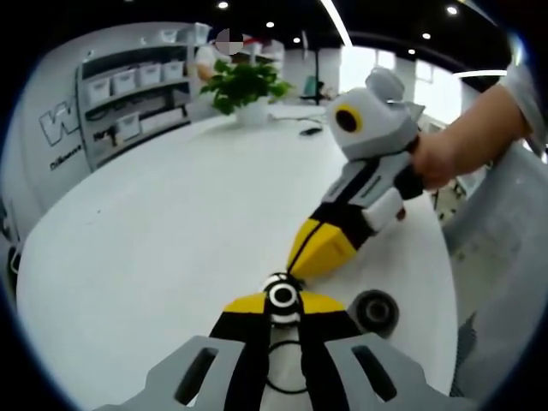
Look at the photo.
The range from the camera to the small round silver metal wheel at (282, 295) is 12cm.
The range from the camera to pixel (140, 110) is 166cm.
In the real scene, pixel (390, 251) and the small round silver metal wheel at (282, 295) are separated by 13cm, point to point.
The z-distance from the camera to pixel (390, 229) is 20cm.
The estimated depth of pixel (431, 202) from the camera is 24cm.
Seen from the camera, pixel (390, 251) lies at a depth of 17cm.
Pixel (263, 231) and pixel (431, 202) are 30cm apart.
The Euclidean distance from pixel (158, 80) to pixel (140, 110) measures 64cm.
